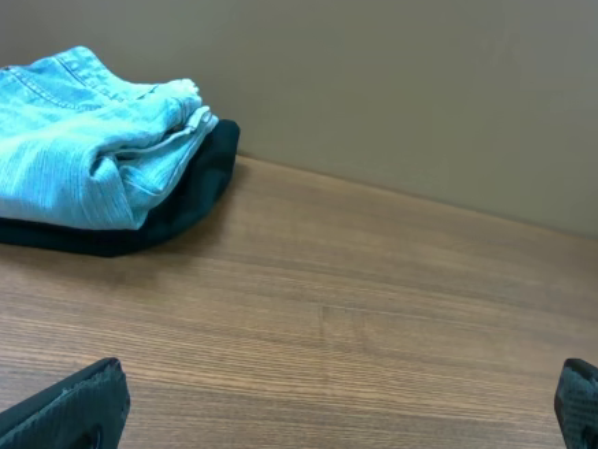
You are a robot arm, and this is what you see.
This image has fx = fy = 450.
Input: fingertips to the black garment near (192, 193), forward component along the gripper's axis only? A rough figure will do. Reply in plain English.
Output: 31 centimeters.
Input: Relative to where the hand is now, is the black garment near (192, 193) left or right? Reply in plain English.
Output: Pretty sure it's left.
